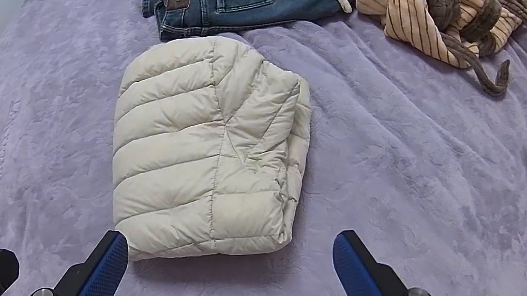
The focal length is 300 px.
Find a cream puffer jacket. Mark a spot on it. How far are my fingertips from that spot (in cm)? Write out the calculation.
Where the fingertips would meet: pixel (232, 237), depth ~ 12.9 cm
Cream puffer jacket: pixel (208, 144), depth ~ 33.8 cm
Ahead = object depth - fingertip depth = 33.8 - 12.9 = 20.9 cm
Right of the fingertips ~ -2.5 cm
Down from the fingertips ~ -4.9 cm
Straight-line distance = sqrt(ahead**2 + right**2 + down**2) = sqrt(20.9**2 + (-2.5)**2 + (-4.9)**2) = 21.6 cm
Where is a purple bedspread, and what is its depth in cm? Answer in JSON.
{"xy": [406, 173], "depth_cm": 32.3}
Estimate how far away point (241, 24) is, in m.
0.474
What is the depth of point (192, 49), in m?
0.382
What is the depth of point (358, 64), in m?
0.404
